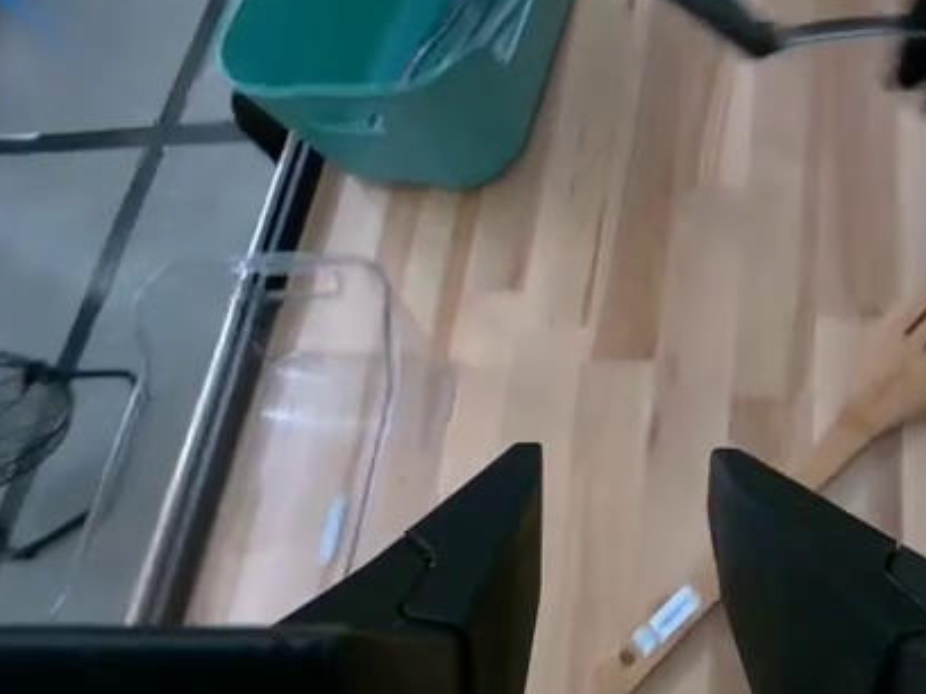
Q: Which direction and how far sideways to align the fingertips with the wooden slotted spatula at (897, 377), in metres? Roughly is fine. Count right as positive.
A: 0.16
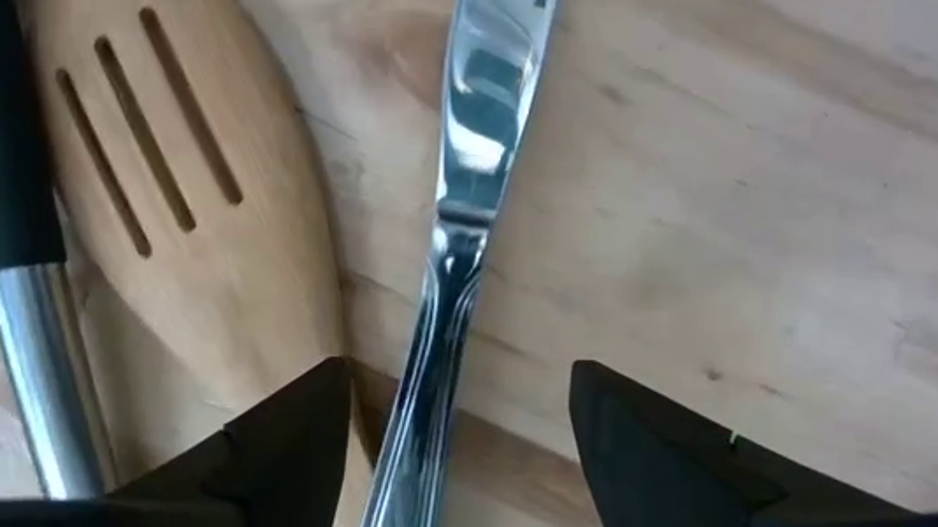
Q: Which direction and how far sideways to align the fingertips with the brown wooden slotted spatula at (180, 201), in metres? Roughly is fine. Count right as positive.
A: -0.06
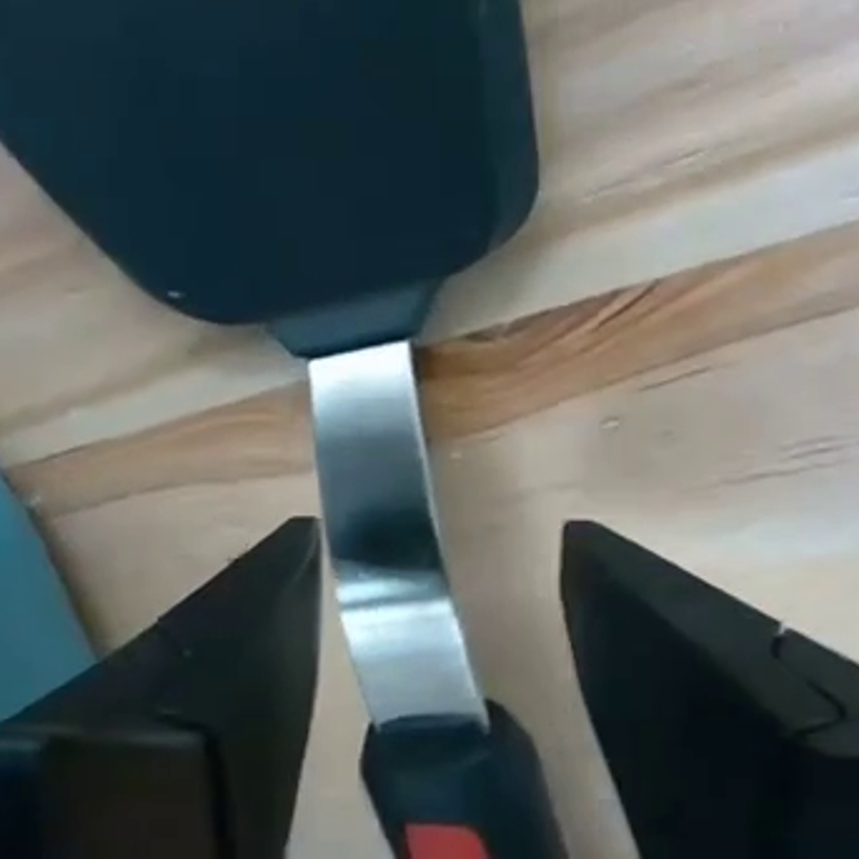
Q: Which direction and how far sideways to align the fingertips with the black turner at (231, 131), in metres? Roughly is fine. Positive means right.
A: -0.03
